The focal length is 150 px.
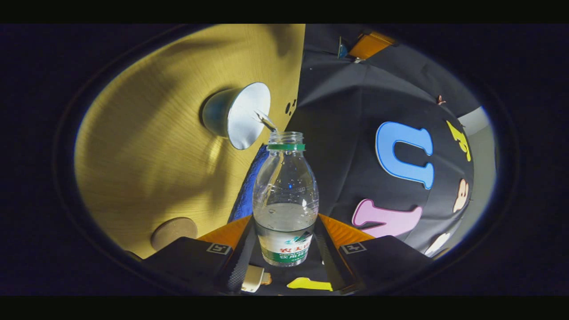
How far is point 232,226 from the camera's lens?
0.384 feet

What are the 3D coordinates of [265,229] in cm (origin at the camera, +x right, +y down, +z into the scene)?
(-1.4, 5.5, 12.0)

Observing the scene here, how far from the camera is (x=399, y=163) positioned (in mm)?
473

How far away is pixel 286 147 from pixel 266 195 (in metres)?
0.05

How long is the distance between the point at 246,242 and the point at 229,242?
0.01 metres

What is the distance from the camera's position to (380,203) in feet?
1.55

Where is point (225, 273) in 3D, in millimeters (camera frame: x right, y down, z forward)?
(-29, 59, 54)

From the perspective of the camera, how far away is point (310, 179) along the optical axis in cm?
11.9

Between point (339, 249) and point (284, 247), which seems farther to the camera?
point (284, 247)

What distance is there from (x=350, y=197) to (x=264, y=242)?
18.95 inches

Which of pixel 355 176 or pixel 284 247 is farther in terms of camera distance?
pixel 355 176

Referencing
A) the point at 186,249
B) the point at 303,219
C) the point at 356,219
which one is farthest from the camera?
the point at 356,219

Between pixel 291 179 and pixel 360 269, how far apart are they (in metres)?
0.09

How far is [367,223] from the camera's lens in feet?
1.50

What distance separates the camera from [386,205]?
1.519 ft

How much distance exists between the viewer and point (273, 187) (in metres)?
0.12

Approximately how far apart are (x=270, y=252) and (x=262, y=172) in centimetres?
9.2

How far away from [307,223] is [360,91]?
79.2 centimetres

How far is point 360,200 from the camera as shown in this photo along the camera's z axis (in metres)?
0.50

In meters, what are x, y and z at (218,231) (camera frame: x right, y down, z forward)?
(-0.052, 0.054, 0.105)

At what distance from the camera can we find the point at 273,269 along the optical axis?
0.46 m

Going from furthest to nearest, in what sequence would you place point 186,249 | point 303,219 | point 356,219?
point 356,219
point 303,219
point 186,249
